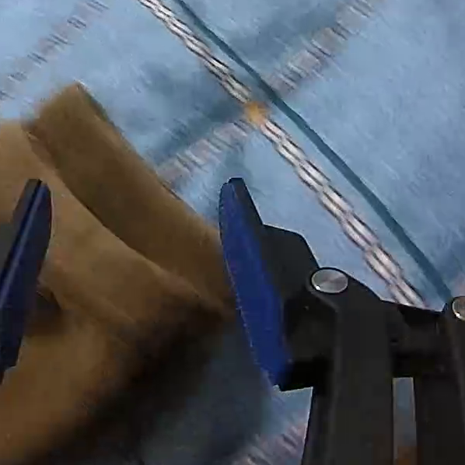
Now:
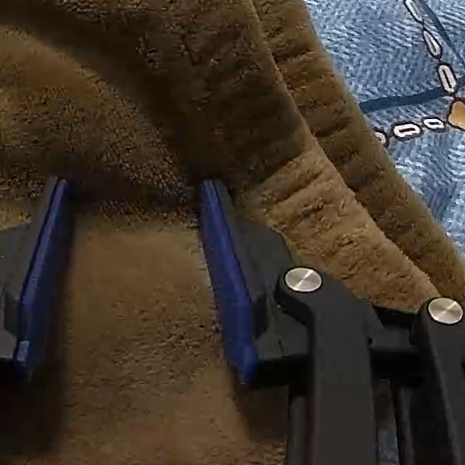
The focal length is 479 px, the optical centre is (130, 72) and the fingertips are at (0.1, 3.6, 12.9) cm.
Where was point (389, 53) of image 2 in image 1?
[180, 93]
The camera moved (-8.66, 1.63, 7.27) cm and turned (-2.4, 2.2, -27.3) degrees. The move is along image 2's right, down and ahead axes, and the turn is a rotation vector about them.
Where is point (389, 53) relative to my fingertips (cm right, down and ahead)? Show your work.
Match in image 1: (180, 93)
Lens distortion: too large to triangulate
Depth by eye ≈ 16.1 cm
Right of the camera ≈ 9.8 cm
Down from the camera ≈ -0.7 cm
Offset = (right, down, depth) − fingertips = (9.8, -0.7, 16.1) − (0.1, 3.6, 12.9) = (9.7, -4.3, 3.2) cm
Between the fingers? no
